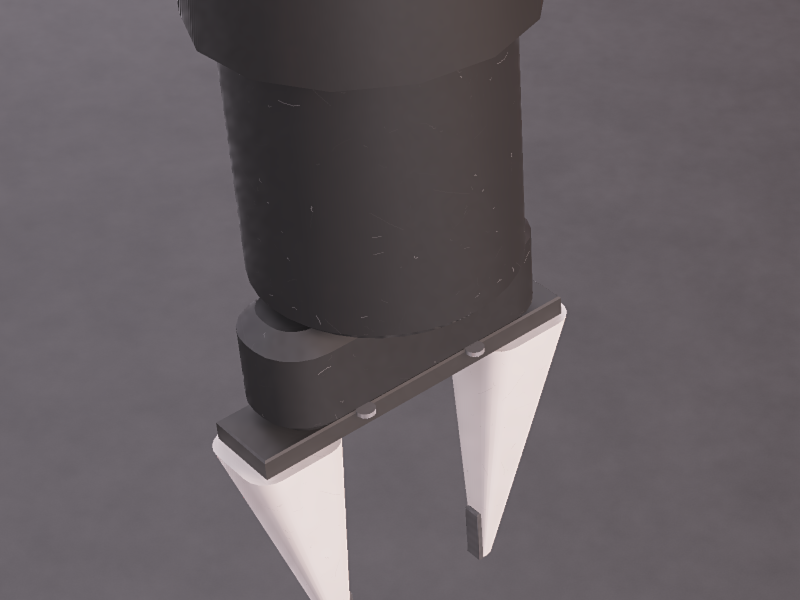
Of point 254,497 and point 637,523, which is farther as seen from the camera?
point 637,523

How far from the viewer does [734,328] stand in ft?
4.280

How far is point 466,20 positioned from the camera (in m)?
0.388

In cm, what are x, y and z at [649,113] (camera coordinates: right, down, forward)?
(20.2, -15.1, 158.4)

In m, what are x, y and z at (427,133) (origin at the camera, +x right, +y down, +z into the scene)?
(0.006, -0.034, 0.406)

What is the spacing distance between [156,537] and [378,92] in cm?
75.1

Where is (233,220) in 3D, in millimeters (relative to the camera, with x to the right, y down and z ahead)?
(-122, -58, 1432)

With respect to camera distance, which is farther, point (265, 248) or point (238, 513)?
point (238, 513)

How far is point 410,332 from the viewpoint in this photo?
435mm

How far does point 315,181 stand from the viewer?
412 millimetres

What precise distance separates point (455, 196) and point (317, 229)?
0.030 m

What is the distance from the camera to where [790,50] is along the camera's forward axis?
1.690 m

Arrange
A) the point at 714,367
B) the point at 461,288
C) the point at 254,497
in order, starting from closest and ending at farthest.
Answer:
the point at 461,288 → the point at 254,497 → the point at 714,367

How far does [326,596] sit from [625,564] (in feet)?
2.025

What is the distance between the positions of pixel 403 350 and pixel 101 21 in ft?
4.391

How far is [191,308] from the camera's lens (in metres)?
1.327

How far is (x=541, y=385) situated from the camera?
0.508m

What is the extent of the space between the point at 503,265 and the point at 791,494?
74.6cm

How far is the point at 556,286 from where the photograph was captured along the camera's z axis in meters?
1.351

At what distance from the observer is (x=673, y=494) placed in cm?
114.8

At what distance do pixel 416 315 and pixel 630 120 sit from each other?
1164 mm

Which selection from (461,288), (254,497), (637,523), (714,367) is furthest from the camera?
(714,367)

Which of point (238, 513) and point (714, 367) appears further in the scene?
point (714, 367)
